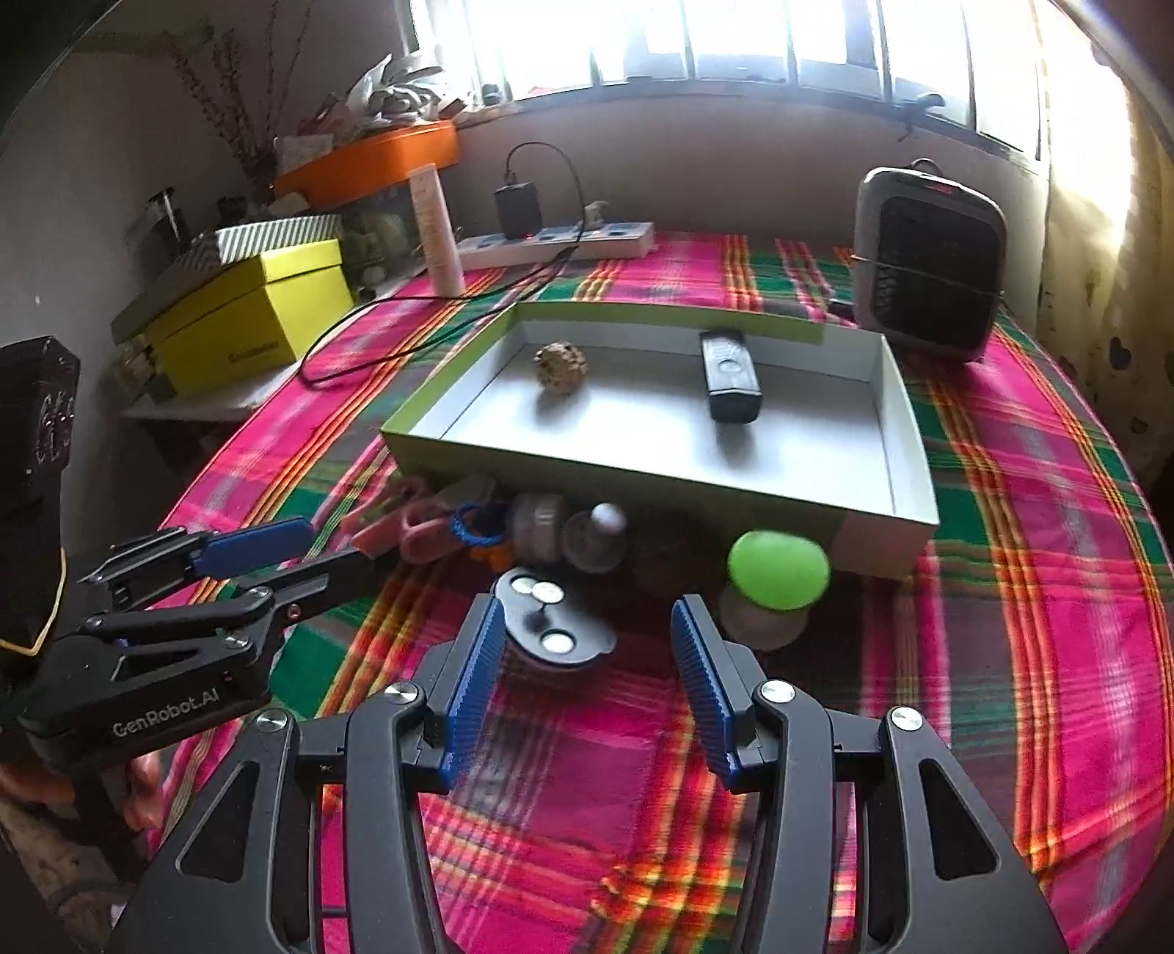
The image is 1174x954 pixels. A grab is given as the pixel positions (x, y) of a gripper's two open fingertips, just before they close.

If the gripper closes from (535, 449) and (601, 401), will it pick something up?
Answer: No

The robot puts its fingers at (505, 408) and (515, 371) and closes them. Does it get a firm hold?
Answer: No

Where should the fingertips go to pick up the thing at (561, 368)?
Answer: [[506, 390], [620, 368]]

